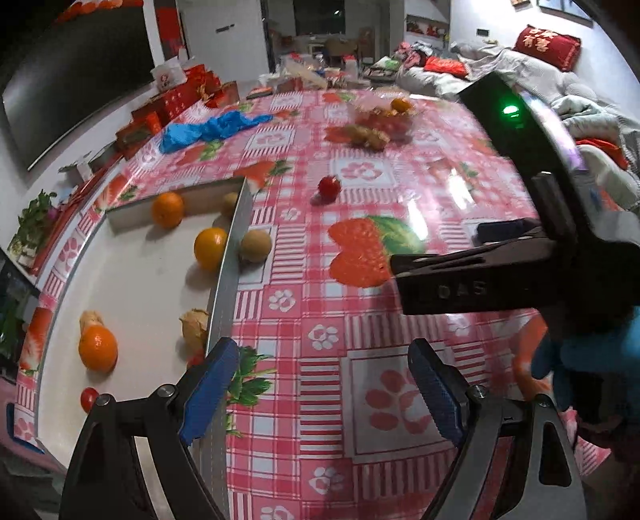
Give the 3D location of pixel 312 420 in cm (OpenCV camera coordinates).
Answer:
(-0.6, 8.7, 12.9)

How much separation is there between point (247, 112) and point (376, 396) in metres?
0.598

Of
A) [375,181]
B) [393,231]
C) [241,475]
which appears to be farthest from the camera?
[375,181]

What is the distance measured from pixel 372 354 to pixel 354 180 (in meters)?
0.192

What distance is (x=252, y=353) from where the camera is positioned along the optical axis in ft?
0.509

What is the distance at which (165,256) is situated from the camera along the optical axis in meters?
0.208

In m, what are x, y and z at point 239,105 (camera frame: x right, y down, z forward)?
(-0.219, -0.442, 0.510)

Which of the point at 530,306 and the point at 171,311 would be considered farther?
the point at 171,311

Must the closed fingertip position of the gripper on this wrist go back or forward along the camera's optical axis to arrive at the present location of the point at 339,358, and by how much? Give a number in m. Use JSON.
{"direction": "forward", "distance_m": 0.021}

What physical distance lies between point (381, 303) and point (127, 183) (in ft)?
1.370

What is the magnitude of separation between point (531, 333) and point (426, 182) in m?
0.200

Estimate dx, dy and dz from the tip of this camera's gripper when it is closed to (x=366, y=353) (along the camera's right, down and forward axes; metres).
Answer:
(0.029, 0.017, 0.022)

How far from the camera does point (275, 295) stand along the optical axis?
0.181m

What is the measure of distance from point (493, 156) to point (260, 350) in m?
0.447

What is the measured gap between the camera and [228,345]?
10.4 cm

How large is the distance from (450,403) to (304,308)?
12.2 centimetres

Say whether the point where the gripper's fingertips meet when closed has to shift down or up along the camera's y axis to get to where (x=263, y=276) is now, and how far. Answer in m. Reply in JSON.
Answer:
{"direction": "up", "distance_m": 0.033}

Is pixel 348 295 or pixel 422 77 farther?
pixel 422 77

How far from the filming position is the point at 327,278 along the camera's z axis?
187mm

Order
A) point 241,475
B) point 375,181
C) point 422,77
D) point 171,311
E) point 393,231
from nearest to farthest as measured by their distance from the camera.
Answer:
point 241,475
point 171,311
point 393,231
point 375,181
point 422,77

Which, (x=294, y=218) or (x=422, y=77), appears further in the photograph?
(x=422, y=77)

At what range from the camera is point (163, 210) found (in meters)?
0.211

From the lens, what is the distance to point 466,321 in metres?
0.158

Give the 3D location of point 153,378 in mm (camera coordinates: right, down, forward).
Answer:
(-124, 77, 139)

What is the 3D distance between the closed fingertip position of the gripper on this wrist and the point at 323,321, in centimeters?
3.6

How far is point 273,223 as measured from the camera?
22.8 cm

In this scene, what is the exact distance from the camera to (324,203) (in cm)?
24.0
